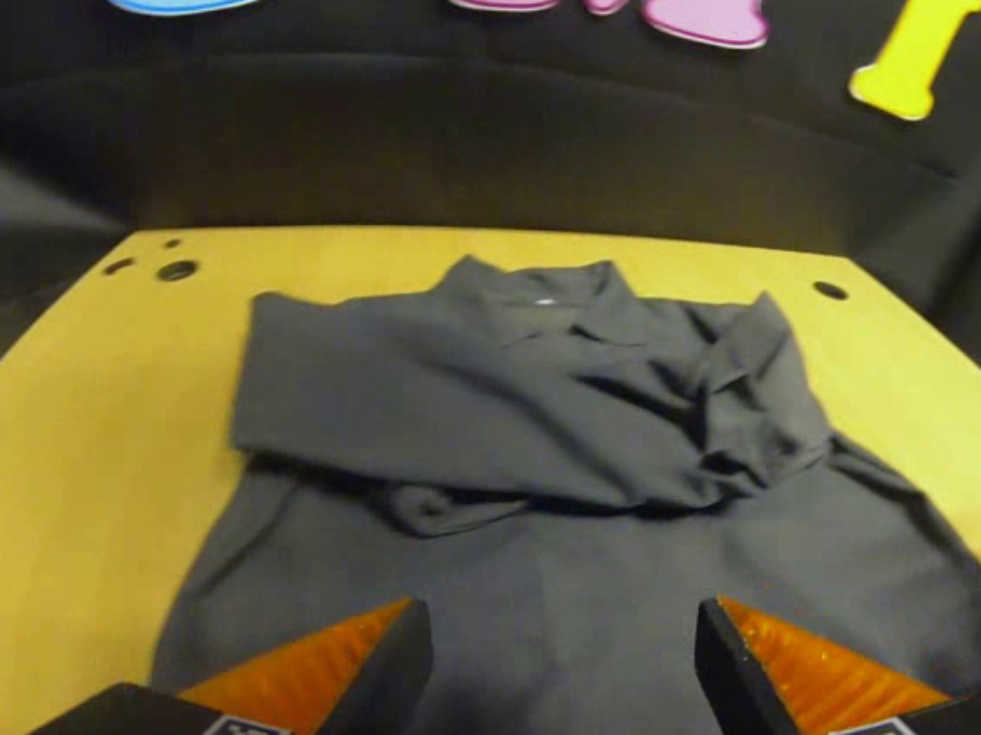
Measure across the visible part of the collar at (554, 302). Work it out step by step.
Actual size ≈ 20.1 cm
Endpoints: (445, 298), (642, 306)
Apparent size = √((642 − 445)² + (306 − 298)²) = 197 px
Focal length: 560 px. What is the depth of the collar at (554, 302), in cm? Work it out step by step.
Depth = focal length × actual size / apparent size = 560 × 20.1 / 197 = 57.1 cm
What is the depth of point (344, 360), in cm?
35.4
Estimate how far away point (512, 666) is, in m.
0.239
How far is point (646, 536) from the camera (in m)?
0.322
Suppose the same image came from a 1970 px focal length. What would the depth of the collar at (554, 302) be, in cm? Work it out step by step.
Depth = focal length × actual size / apparent size = 1970 × 20.1 / 197 = 201.0 cm
